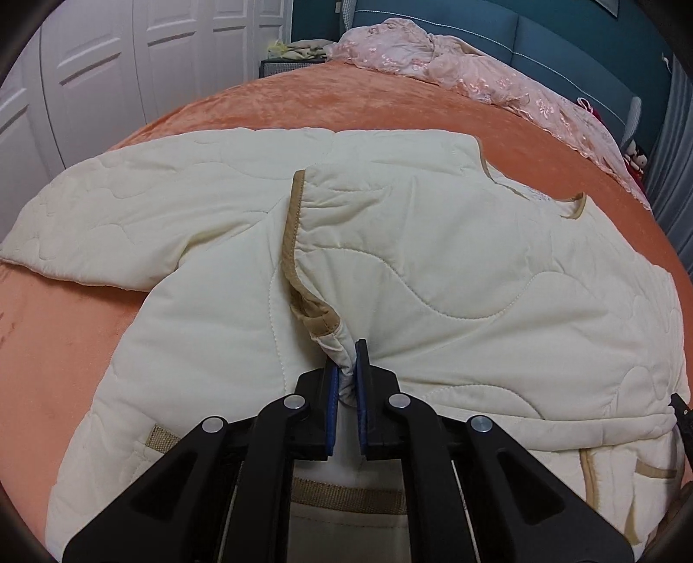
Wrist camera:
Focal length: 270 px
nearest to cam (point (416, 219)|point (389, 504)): Point (389, 504).
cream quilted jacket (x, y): (455, 269)
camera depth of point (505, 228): 15.0 cm.
